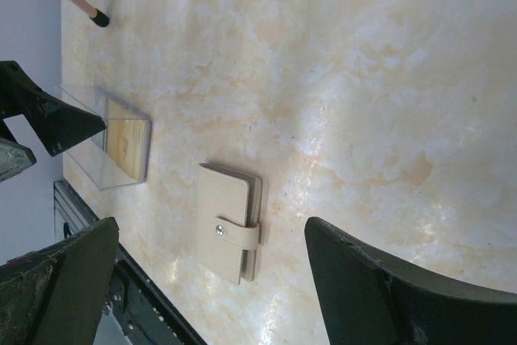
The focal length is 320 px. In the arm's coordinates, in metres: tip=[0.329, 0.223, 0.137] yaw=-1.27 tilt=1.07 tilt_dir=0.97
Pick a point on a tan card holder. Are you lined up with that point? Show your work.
Tan card holder: at (229, 190)
Where the gripper would land if lowered vertically: (339, 195)
Offset right in the image ~ -0.097 m
Offset up in the image ~ -0.006 m
Image right, in the arm's axes = (cos(yaw), sin(yaw)) = (cos(-1.27), sin(-1.27)) = (0.296, -0.955)
Image up, in the arm's axes = (-sin(yaw), cos(yaw)) = (0.955, 0.296)
Move = offset right * image right + offset up * image up = -0.097 * (0.296, -0.955) + (-0.006) * (0.955, 0.296) = (-0.034, 0.091) m
New position = tip + move = (0.329, 0.223) + (-0.034, 0.091) = (0.295, 0.314) m
Distance to move = sqrt((-0.034)**2 + 0.091**2) = 0.097 m
Lined up (within 0.02 m)? 0.097 >= 0.02, so no
